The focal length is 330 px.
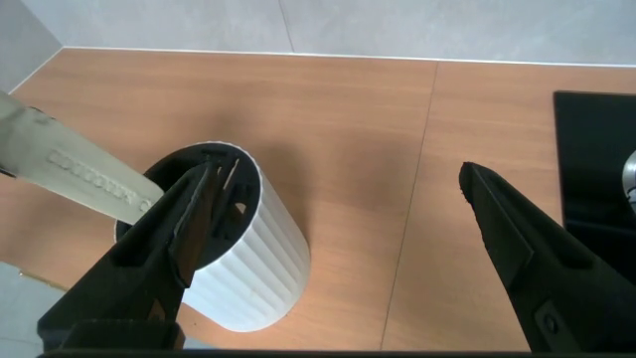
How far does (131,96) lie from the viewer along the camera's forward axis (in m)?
0.754

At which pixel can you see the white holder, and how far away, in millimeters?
[253, 264], 298 millimeters

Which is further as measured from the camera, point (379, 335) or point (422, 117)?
point (422, 117)

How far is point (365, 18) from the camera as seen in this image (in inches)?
23.68

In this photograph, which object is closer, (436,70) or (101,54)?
(436,70)

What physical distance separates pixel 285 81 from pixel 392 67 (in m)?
0.212

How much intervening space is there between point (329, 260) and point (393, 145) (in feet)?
0.686

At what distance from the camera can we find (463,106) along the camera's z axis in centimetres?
53.3

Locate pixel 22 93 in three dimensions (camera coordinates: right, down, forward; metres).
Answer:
(-0.794, -0.231, 0.873)

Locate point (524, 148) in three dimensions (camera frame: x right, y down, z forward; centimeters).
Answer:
(29.9, -4.4, 46.7)

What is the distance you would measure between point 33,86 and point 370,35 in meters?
0.925

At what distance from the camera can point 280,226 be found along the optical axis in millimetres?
328

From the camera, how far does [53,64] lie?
3.071 feet

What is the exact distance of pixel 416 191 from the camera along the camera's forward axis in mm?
463

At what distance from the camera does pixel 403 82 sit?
59.3 cm

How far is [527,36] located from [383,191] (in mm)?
364

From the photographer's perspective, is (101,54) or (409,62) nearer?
(409,62)

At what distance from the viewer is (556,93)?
50.5 centimetres
